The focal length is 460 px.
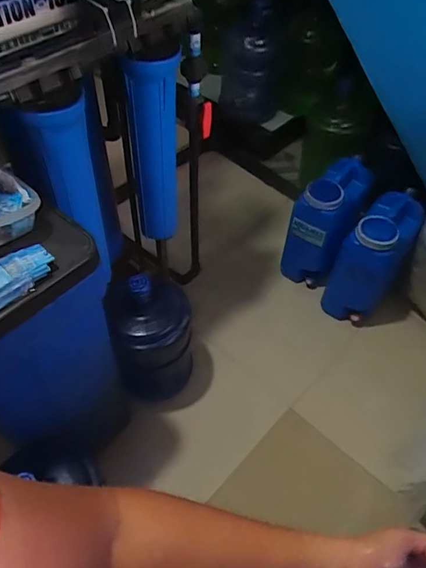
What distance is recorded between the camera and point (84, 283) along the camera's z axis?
2.679ft

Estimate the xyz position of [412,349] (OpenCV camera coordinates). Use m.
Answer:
(0.720, 0.236, 1.664)

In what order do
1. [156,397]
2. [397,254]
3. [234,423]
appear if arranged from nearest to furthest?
[156,397] < [397,254] < [234,423]

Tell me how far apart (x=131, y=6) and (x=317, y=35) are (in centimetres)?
159.8

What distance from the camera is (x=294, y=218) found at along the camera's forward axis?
1.567 meters

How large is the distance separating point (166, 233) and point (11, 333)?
64.3 cm

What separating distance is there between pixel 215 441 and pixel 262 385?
273mm

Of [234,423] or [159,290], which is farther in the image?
[234,423]

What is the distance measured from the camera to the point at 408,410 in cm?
168.1

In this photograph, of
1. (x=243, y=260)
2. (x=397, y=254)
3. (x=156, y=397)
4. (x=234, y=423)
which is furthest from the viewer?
(x=243, y=260)

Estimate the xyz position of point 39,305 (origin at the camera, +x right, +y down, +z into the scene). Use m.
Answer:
(-0.279, 0.035, 0.739)

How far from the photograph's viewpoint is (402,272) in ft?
5.459

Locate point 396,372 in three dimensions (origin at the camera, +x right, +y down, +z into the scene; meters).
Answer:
(0.669, 0.325, 1.684)

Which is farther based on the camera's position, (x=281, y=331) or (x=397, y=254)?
(x=281, y=331)

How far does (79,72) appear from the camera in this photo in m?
0.836

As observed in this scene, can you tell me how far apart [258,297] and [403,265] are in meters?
0.549

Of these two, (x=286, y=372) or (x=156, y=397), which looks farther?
(x=286, y=372)

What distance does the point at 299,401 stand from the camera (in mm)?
1736

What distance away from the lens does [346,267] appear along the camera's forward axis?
1505 millimetres

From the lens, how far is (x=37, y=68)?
2.580ft

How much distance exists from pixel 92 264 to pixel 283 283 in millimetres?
1109

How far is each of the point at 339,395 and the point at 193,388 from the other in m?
0.590

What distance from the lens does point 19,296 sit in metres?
0.738
